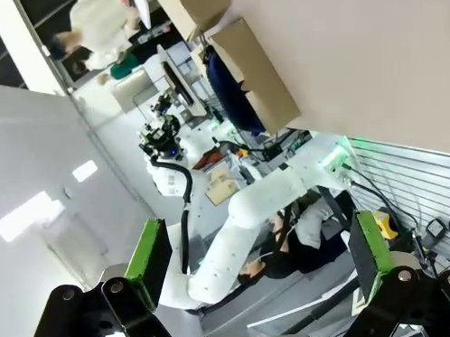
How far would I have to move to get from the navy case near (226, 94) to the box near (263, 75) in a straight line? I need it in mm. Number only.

88

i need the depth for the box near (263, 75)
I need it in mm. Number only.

660

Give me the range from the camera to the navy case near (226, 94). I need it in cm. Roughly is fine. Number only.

69

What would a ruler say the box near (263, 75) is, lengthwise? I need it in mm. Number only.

232

